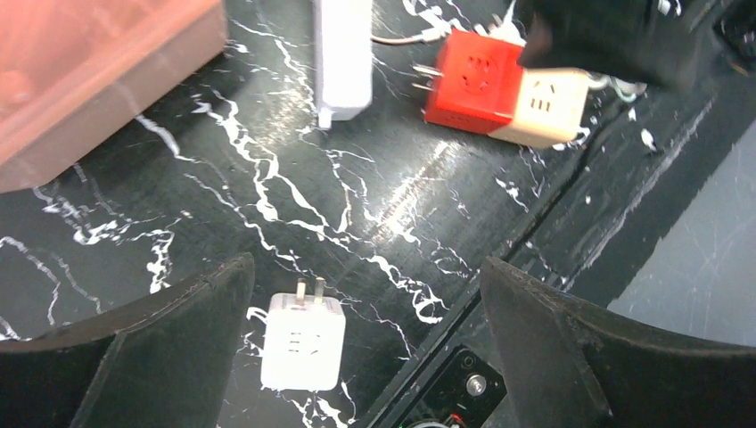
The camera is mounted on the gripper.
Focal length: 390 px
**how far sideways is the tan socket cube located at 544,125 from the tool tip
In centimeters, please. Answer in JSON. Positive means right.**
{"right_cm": 13.7}

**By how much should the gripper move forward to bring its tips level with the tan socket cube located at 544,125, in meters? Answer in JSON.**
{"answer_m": 0.164}

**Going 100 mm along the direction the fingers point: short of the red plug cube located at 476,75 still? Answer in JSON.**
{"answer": true}

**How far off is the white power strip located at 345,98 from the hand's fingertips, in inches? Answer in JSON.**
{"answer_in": 5.5}

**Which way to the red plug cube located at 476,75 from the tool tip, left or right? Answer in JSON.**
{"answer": "right"}

